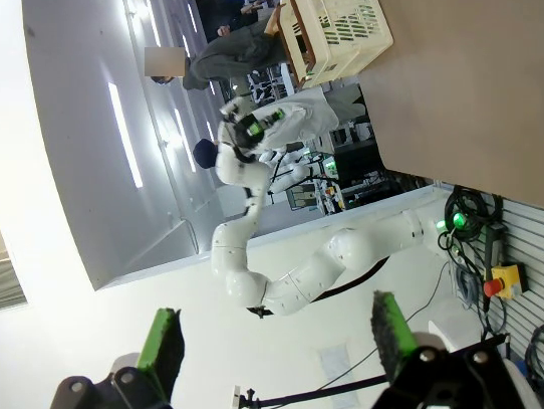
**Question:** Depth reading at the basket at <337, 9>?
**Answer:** approx. 0.74 m

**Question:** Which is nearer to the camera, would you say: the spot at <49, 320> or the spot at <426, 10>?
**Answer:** the spot at <426, 10>

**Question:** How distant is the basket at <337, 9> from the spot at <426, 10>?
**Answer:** approx. 0.24 m

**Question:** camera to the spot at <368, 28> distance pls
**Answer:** approx. 0.75 m

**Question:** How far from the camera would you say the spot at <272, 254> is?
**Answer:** approx. 1.94 m

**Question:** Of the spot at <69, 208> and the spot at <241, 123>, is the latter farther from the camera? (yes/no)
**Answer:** no

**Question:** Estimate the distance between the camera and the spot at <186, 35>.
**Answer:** approx. 6.14 m

